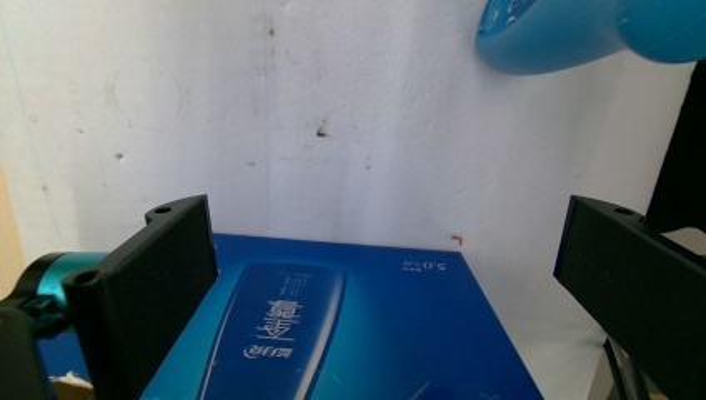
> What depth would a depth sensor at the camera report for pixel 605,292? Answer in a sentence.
In camera coordinates, pixel 605,292 has a depth of 8.2 cm.
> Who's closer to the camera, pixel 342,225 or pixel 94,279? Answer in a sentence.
Checking pixel 342,225 against pixel 94,279, the one with less depth is pixel 94,279.
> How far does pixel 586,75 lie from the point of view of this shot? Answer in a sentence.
Pixel 586,75 lies at roughly 25.3 cm from the camera.
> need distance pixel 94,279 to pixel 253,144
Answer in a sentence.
A straight line from pixel 94,279 to pixel 253,144 would be 21.7 cm long.
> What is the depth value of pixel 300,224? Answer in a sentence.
The depth of pixel 300,224 is 28.7 cm.
